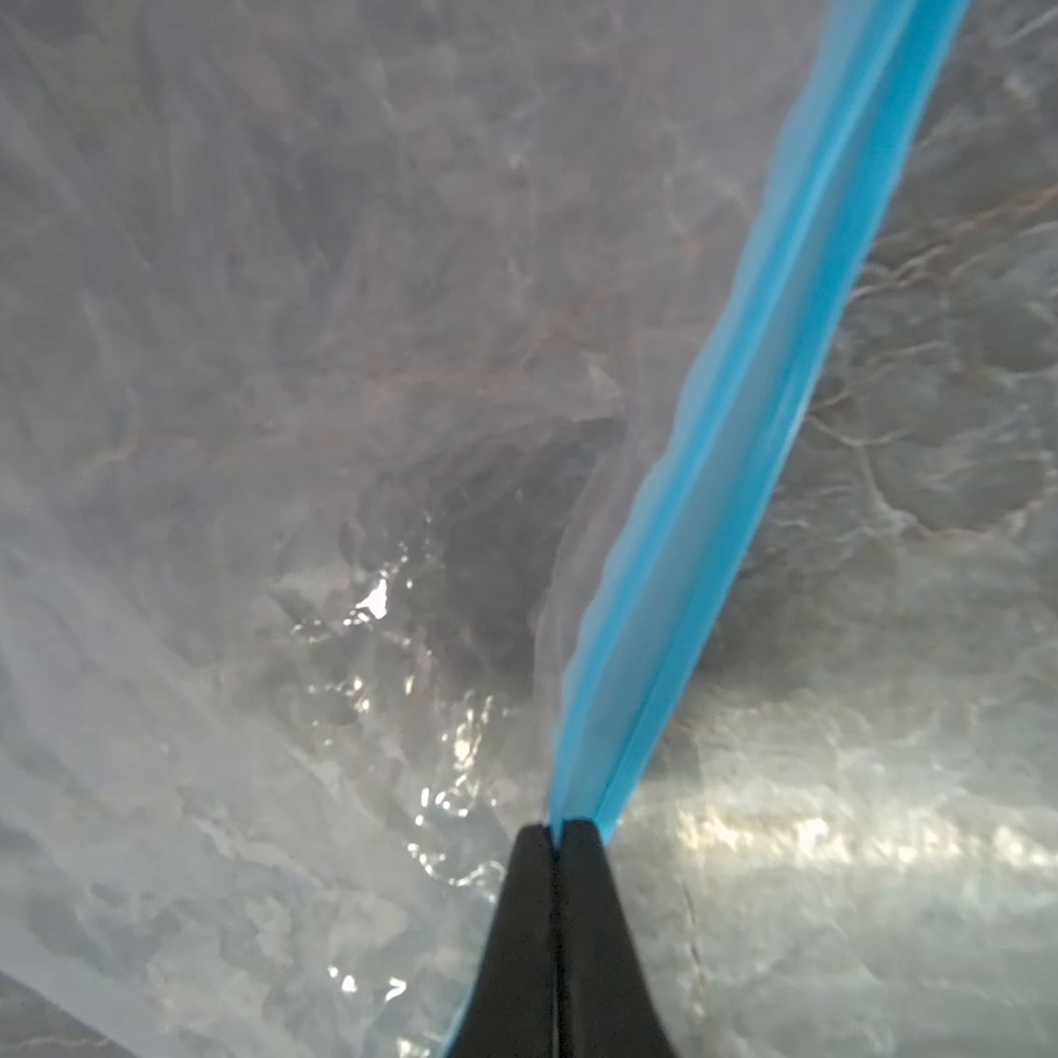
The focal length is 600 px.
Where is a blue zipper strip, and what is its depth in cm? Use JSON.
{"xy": [890, 63], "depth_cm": 7.6}
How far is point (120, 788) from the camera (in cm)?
12.6
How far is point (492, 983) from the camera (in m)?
0.065
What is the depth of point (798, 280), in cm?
8.3
